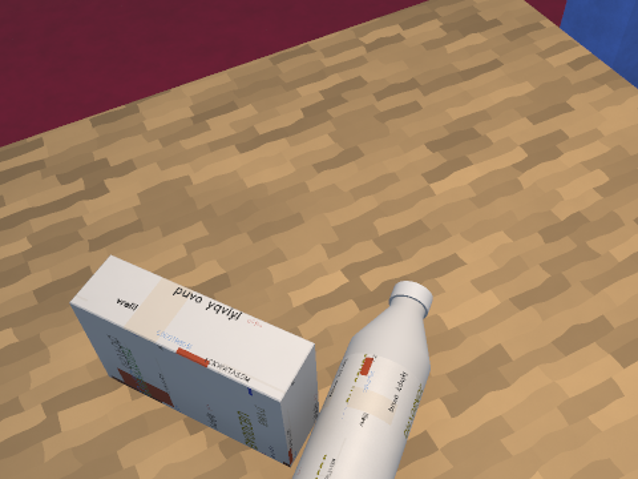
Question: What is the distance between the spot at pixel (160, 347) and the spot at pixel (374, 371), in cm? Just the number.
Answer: 13.6

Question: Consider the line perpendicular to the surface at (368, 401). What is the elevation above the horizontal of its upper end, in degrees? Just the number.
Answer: 87

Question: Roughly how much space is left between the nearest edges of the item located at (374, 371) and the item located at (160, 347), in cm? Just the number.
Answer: 0.6

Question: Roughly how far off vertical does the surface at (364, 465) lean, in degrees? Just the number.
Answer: 65

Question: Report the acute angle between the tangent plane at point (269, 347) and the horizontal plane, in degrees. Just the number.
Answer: 0

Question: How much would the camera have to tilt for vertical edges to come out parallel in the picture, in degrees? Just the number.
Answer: 51

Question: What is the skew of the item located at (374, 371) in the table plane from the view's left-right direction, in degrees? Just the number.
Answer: 68

